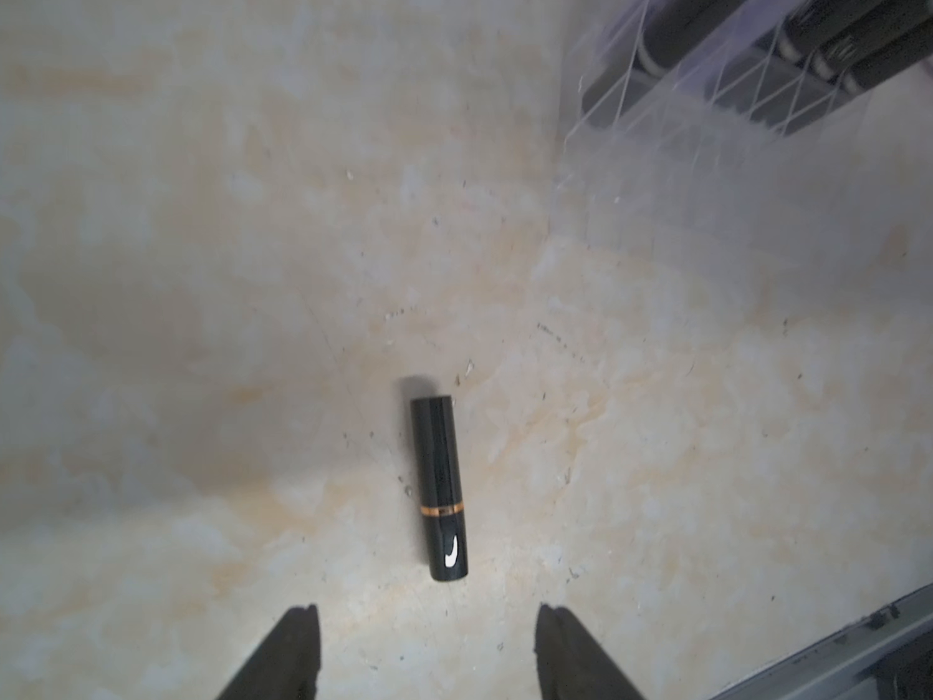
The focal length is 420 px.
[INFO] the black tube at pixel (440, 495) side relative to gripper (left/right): Right
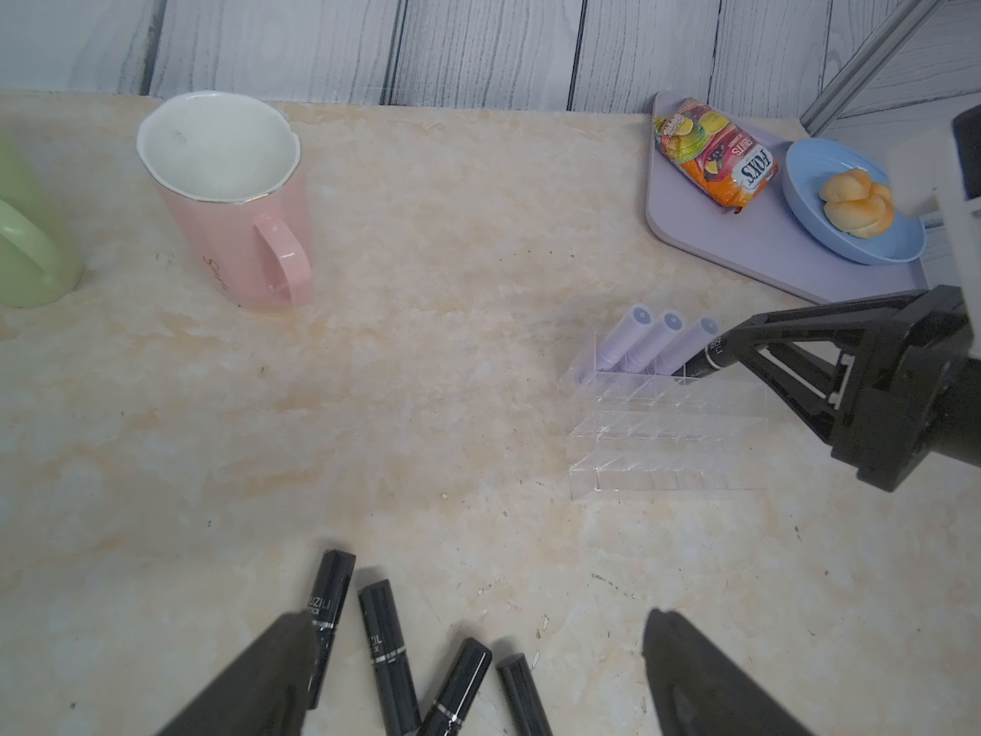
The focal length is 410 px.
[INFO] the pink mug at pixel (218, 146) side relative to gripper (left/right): Left
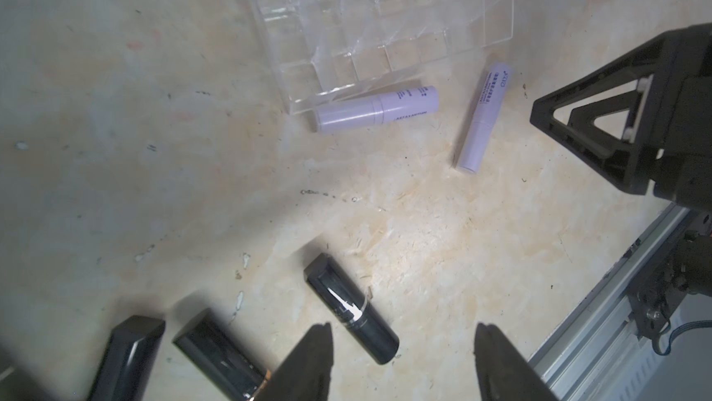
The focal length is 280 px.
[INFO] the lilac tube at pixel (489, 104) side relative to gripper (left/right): Right
